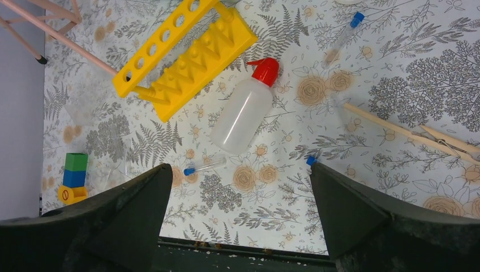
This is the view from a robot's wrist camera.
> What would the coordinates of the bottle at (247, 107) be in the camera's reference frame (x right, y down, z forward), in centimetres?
(0.8, -4.5, 35.5)
